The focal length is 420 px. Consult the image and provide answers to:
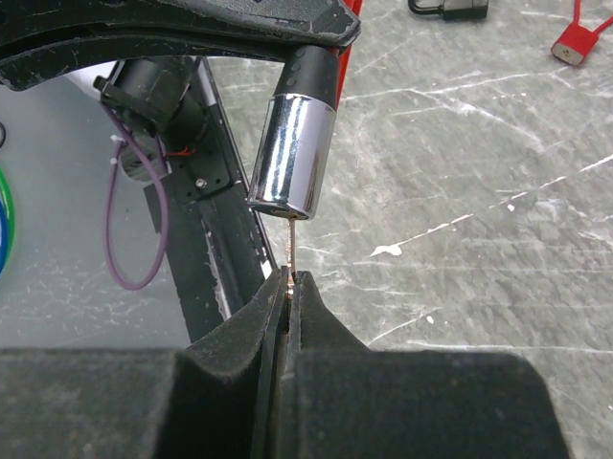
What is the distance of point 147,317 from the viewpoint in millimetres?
495

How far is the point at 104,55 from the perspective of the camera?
0.150 meters

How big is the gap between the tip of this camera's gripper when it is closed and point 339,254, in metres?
0.313

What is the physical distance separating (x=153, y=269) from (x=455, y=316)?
0.318m

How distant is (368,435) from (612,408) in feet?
1.514

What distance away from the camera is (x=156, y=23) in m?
0.137

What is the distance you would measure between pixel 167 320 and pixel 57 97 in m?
0.379

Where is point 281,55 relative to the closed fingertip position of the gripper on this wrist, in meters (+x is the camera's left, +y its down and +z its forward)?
(0.004, -0.083, 0.006)

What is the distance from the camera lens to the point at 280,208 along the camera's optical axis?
13.9cm

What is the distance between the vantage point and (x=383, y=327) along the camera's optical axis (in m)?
0.433

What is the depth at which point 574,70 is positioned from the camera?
43.9 centimetres

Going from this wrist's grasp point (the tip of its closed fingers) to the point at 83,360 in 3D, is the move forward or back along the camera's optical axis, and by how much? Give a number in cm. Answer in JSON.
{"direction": "back", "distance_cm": 11.6}

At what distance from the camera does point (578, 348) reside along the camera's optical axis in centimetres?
38.7

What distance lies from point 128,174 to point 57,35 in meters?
0.435

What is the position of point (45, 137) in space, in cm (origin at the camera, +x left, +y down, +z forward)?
(37.4, -13.3, 59.2)

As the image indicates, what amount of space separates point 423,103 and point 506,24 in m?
0.131

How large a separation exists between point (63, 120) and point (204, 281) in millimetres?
331

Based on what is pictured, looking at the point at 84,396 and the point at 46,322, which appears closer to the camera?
the point at 84,396

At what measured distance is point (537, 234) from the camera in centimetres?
41.6

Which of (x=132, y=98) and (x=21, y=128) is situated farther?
(x=21, y=128)

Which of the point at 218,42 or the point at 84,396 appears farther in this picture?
the point at 218,42

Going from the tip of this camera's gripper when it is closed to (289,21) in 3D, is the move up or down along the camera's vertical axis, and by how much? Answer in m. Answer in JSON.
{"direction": "up", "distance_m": 0.090}

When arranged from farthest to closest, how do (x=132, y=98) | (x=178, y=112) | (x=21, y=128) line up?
(x=21, y=128)
(x=178, y=112)
(x=132, y=98)

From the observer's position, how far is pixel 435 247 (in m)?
0.437

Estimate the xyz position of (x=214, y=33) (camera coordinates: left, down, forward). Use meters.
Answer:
(0.033, -0.069, 0.146)

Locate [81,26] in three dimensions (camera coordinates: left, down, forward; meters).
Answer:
(0.073, -0.066, 0.134)

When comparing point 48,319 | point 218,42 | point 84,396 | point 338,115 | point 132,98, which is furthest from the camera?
point 48,319
